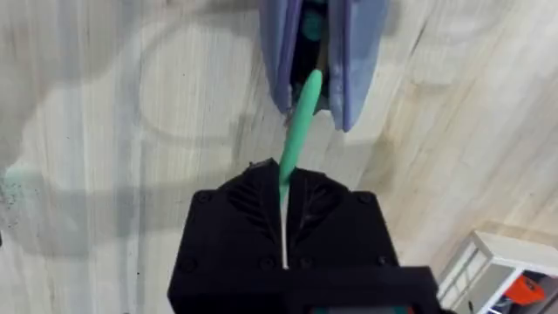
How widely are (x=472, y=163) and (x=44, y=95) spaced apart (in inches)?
16.67

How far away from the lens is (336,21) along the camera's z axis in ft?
0.614

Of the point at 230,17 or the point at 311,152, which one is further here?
the point at 311,152

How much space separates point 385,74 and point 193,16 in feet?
0.567

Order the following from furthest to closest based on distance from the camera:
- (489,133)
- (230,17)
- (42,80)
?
(489,133), (42,80), (230,17)

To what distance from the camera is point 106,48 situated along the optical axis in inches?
10.77

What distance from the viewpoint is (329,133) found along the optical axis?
314 millimetres

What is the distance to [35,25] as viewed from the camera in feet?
0.867

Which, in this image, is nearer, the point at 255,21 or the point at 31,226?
the point at 255,21

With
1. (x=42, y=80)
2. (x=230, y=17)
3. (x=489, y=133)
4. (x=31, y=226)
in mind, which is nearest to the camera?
(x=230, y=17)

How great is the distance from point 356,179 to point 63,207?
0.322 m

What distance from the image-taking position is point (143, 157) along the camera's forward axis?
0.324 metres

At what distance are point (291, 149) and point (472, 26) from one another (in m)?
0.203

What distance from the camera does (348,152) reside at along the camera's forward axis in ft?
1.062

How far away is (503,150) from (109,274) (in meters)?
0.476

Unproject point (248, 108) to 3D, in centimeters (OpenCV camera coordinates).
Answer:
(-3.2, -4.1, 30.1)

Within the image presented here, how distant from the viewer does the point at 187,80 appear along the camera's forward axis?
288mm

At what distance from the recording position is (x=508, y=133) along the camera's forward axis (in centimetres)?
31.7

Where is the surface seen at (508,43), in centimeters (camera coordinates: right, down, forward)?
(19.6, -9.5, 27.7)

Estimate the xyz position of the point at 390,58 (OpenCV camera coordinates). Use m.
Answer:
(0.094, -0.083, 0.281)

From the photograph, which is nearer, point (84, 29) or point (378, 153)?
point (84, 29)

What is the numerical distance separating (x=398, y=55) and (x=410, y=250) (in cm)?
23.8

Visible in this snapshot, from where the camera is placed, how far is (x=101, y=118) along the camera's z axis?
0.996ft
